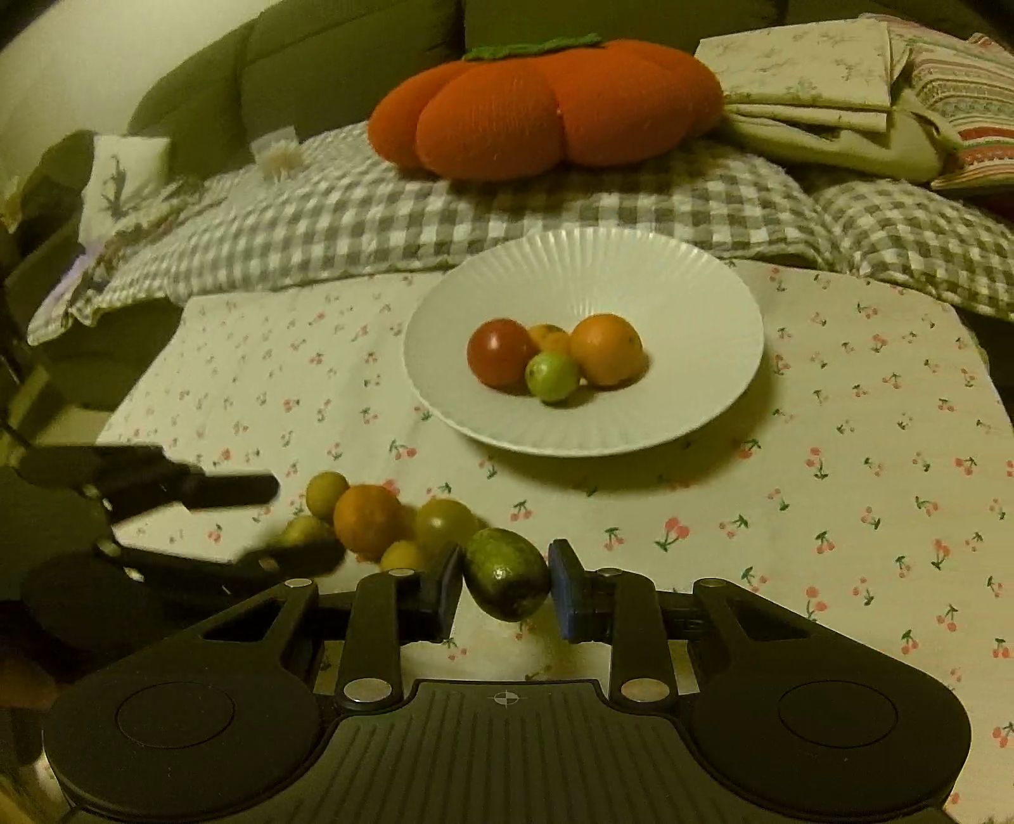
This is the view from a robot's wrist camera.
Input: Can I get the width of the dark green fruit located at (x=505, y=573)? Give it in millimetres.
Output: 22 millimetres
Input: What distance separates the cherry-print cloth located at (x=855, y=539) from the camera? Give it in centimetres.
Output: 18.5 centimetres
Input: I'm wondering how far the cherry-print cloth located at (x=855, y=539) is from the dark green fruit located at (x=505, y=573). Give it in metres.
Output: 0.184 metres
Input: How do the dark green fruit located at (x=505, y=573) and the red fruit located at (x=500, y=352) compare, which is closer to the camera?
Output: the dark green fruit
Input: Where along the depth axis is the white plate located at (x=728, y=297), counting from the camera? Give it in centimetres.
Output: 26.0 centimetres
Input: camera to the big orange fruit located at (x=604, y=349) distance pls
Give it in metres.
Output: 0.250 metres
